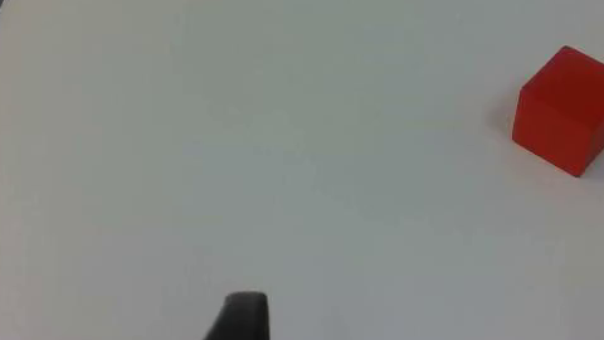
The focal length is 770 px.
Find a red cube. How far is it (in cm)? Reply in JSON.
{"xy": [571, 110], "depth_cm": 44.3}
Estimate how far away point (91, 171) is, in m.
0.509
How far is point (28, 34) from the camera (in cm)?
60.1
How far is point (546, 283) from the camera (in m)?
0.432
